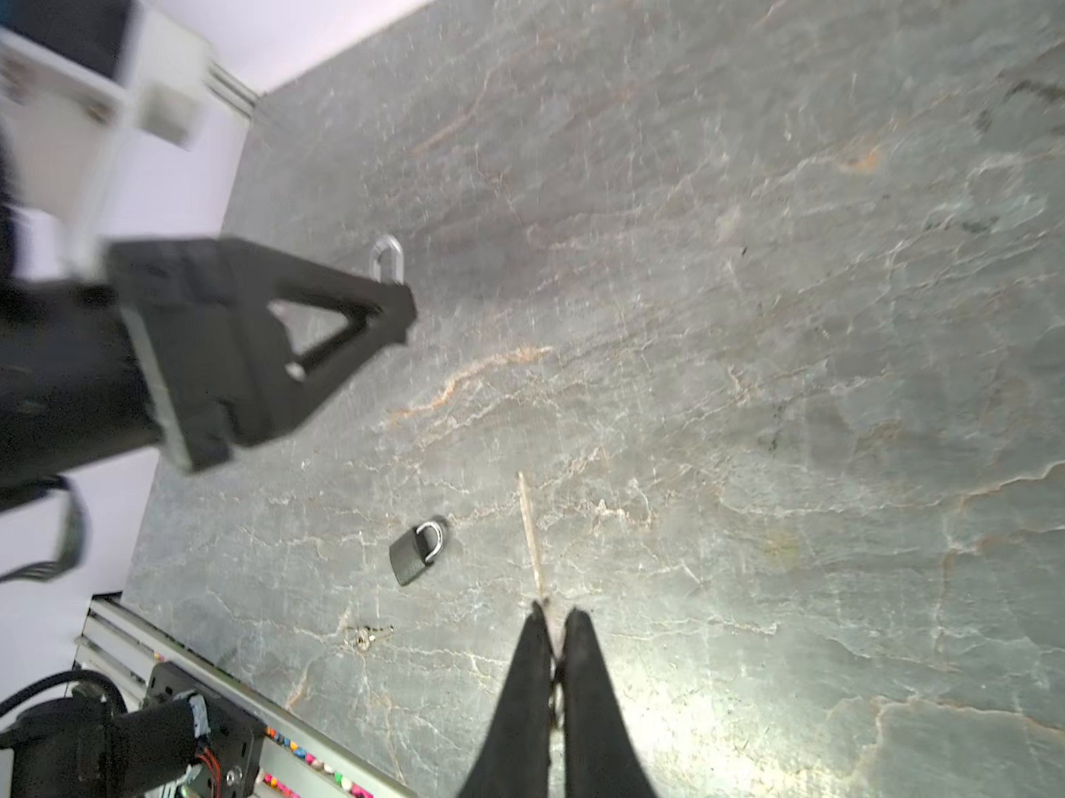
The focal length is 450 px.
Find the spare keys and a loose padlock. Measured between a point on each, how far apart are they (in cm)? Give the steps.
Spare keys: at (365, 634), depth ≈ 36.3 cm
Loose padlock: at (417, 549), depth ≈ 34.1 cm
Offset in the image plane ≈ 8.7 cm
Depth offset = 36.3 - 34.1 = 2.2 cm
Straight-line distance = sqrt(offset in the image plane^2 + depth offset^2) = sqrt(8.7^2 + 2.2^2) = 9.0 cm
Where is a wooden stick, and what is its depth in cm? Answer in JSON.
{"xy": [532, 532], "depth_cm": 30.4}
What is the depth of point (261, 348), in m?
0.153
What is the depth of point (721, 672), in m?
0.239
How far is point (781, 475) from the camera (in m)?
0.245
